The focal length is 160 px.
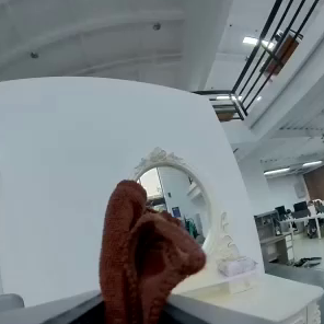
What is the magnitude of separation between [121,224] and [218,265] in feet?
1.753

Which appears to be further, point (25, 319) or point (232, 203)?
point (232, 203)

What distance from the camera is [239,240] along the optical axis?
0.528 m

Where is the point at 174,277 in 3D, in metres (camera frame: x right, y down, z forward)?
(0.008, 0.055, 0.068)

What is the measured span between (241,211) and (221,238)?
0.135m

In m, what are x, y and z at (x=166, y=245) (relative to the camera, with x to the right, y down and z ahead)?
(0.004, 0.044, 0.080)

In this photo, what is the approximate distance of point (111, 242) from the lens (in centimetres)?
7.9

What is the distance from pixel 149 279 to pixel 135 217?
0.036m

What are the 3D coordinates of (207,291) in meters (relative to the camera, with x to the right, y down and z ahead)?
(0.165, 0.400, 0.426)

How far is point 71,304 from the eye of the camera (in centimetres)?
5.3

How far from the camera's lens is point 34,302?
0.299 m

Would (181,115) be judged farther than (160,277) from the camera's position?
Yes

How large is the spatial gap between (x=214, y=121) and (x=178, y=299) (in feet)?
2.550

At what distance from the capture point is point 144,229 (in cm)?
8.6

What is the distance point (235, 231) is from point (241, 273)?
0.472ft

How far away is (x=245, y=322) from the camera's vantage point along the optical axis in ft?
0.144

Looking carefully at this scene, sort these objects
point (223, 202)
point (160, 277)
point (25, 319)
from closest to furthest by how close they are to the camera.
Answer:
point (25, 319) < point (160, 277) < point (223, 202)

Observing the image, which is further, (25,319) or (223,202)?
(223,202)

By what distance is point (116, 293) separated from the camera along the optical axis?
2.51 inches

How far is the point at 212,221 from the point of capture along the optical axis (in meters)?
0.531

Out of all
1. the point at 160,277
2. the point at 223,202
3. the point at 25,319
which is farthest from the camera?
the point at 223,202

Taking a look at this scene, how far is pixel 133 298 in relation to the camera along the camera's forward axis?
6.5 cm
